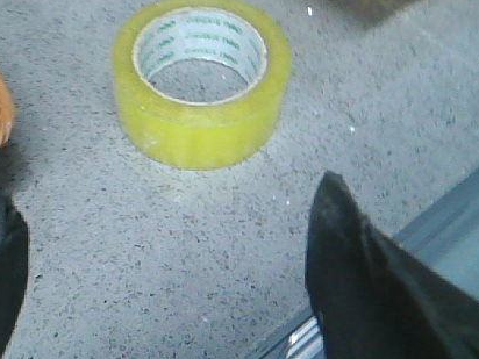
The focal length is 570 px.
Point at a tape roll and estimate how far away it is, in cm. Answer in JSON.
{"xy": [187, 135], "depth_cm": 32.3}
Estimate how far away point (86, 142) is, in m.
0.36
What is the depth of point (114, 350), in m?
0.29
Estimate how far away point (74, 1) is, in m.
0.44
